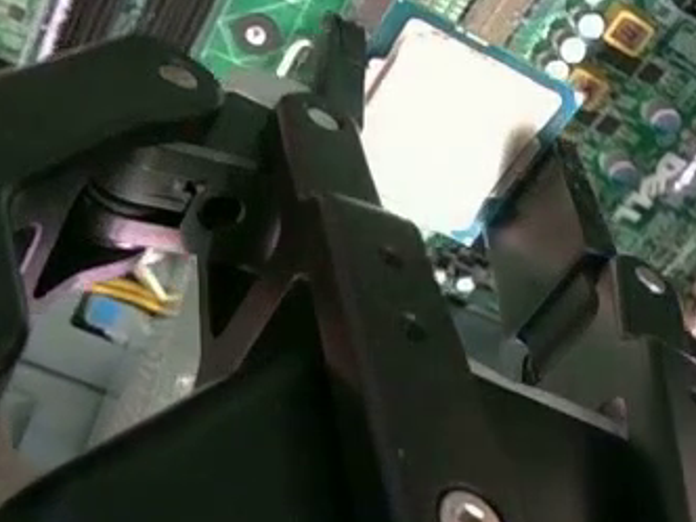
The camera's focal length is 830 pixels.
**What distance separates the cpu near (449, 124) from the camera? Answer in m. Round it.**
I'd say 0.14 metres.

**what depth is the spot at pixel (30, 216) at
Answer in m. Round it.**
Roughly 0.09 metres from the viewpoint.

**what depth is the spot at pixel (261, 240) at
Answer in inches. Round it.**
It's 4 inches away.

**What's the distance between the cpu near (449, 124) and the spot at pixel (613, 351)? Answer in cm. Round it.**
Just about 5 centimetres.

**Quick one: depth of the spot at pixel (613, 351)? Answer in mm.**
Roughly 106 millimetres from the viewpoint.

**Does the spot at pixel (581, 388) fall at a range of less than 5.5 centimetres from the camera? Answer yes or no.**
no

